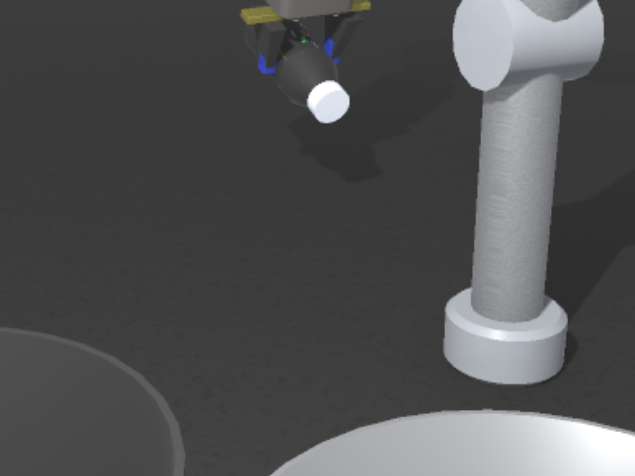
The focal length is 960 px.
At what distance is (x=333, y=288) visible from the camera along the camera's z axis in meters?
0.674

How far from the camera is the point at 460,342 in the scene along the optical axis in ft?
1.826

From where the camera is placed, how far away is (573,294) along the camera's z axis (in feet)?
2.185

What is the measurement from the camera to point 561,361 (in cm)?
56.5

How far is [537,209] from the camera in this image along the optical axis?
0.527m

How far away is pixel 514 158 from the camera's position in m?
0.515

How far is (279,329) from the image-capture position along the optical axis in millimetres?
617

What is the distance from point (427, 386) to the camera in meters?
0.554
